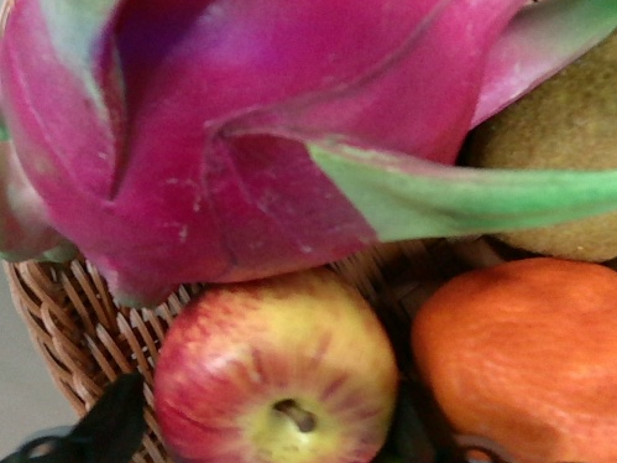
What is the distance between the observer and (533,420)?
0.11 metres

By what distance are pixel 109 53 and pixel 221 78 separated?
16 millimetres

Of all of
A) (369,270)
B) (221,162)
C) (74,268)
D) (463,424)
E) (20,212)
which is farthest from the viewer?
(369,270)

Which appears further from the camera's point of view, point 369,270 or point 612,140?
point 369,270

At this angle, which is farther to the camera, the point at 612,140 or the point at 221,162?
the point at 612,140

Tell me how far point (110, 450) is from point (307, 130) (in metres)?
0.11

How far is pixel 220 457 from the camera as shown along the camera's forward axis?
118 mm

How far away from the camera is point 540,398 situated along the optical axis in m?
0.11

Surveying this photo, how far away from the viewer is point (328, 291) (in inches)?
4.98

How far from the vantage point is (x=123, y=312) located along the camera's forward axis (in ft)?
0.53

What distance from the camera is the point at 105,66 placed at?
0.07m

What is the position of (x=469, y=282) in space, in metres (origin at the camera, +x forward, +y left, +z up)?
(0.136, -0.045, -0.014)

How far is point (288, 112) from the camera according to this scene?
7.2 cm

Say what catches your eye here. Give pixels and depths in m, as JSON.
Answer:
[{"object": "small red-and-yellow apple", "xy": [273, 390], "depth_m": 0.117}]

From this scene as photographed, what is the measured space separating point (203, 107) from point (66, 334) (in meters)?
0.11

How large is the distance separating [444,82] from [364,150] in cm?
2.0

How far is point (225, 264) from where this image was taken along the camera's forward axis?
99 millimetres

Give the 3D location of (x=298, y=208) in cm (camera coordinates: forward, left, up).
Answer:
(8.5, 0.2, 0.4)
